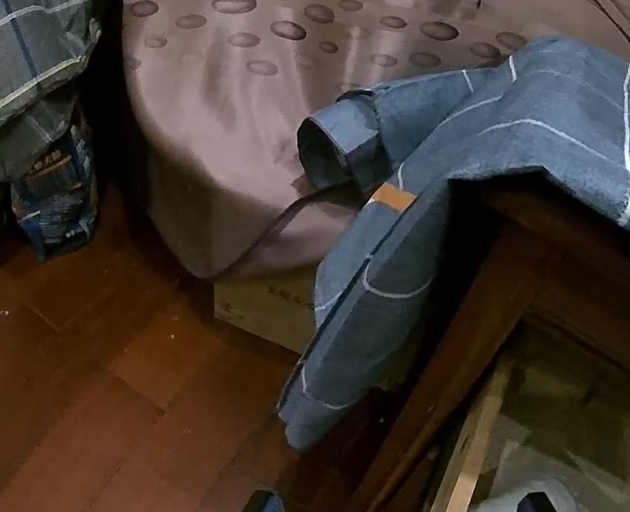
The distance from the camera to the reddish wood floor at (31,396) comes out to 0.562 meters.
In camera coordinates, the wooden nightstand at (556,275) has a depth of 0.182 meters.
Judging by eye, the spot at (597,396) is 0.326 meters from the camera.
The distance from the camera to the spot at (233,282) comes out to 0.616 meters.
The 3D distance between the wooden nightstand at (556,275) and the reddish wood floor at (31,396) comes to 0.673 meters.
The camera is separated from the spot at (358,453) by 0.555 meters.
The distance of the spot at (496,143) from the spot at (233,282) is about 0.511 meters.
